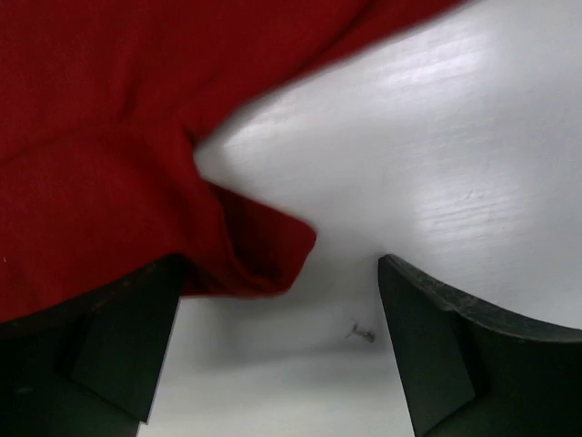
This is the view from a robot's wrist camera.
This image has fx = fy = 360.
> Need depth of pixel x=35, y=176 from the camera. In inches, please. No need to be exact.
~6 inches.
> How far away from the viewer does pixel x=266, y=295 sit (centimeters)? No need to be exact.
~15 centimeters.
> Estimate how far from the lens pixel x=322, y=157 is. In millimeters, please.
~141 millimeters.
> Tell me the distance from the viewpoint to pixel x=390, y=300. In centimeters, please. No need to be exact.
~13 centimeters.
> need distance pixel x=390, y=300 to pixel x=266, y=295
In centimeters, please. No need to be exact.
~5 centimeters.
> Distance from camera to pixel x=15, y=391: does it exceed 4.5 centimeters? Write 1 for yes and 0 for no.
1
